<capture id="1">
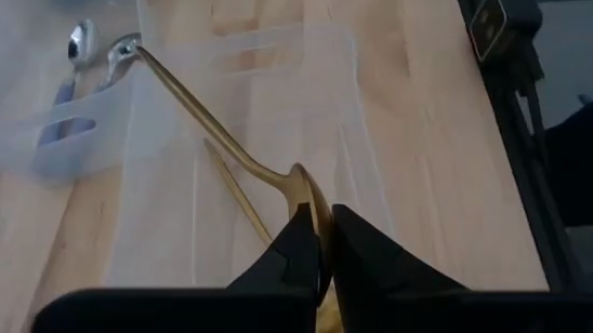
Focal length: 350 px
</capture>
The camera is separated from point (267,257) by 0.069 metres.
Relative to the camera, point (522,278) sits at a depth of 0.217 metres.
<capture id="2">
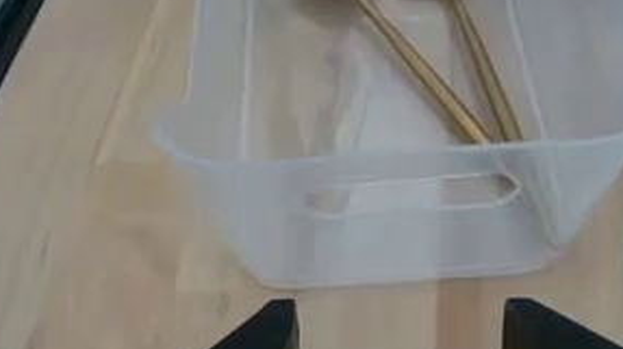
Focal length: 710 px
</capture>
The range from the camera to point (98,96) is 0.316 metres.
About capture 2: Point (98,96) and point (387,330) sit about 0.168 metres from each other.
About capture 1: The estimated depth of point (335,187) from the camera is 0.258 metres.
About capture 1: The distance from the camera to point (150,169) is 0.279 metres.
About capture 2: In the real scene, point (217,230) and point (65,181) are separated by 0.070 metres, point to point.
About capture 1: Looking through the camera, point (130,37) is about 0.349 metres away.
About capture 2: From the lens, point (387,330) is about 0.238 metres away.
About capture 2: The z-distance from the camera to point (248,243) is 0.232 metres.
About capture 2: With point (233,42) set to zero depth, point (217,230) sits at -0.058 metres.
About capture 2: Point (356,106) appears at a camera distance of 0.298 metres.
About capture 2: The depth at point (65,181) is 0.289 metres.
